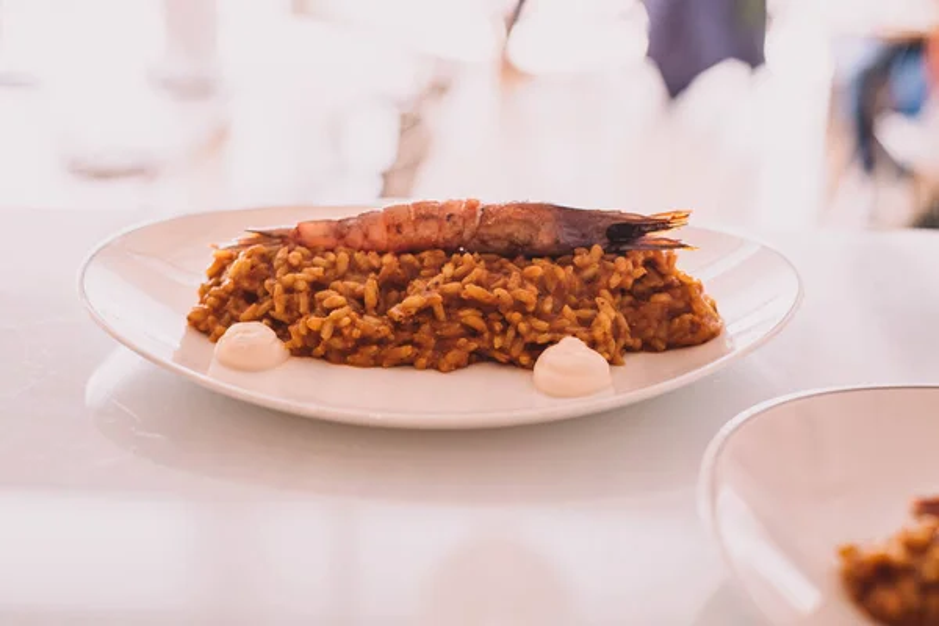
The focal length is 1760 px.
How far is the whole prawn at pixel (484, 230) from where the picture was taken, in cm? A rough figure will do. 66 centimeters
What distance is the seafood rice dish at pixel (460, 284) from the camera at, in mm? 633 millimeters
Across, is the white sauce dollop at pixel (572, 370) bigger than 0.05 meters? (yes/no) no
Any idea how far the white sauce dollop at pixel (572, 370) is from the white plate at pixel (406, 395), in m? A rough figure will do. 0.06 meters
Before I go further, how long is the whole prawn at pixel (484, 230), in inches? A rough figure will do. 7 inches
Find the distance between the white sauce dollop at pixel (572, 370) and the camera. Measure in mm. 599 millimeters
